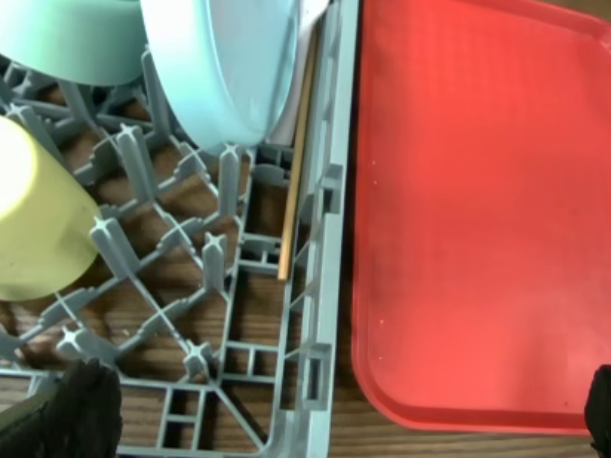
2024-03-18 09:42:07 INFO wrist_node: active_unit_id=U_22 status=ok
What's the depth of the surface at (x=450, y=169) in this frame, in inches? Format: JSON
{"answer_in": 15.3}
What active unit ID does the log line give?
The active unit ID is U_22.
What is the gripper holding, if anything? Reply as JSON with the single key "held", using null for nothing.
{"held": null}
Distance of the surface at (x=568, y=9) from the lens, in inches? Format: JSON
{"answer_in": 18.4}
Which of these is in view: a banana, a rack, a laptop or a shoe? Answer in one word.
Rack
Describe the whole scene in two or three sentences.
A grey plastic dish rack sits on a wooden surface, holding a yellow cup, light blue dishware and a thin wooden stick. To its right lies an empty red tray. Dark gripper fingertips show at the lower left and lower right edges.
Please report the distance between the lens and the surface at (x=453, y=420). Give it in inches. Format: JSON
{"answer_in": 12.2}
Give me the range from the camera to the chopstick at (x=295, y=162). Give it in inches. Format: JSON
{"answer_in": 13.4}
